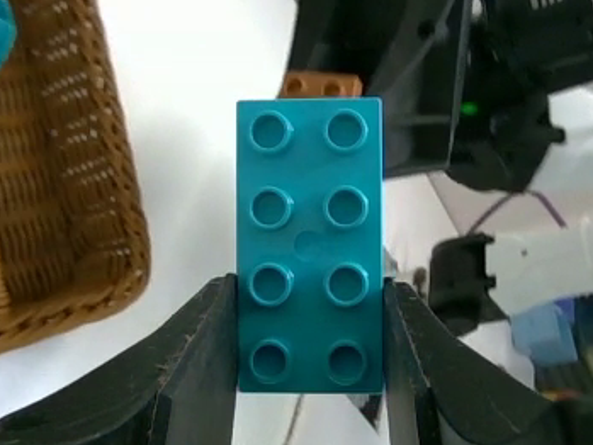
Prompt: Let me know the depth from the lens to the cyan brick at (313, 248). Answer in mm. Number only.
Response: 141

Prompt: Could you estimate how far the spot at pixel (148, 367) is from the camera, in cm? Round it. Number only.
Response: 10

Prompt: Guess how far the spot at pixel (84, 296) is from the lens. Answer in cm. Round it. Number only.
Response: 36

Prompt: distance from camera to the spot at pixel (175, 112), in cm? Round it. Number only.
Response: 54

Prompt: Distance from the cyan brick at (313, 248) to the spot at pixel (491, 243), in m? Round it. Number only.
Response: 0.49

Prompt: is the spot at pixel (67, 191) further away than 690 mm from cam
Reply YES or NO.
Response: NO

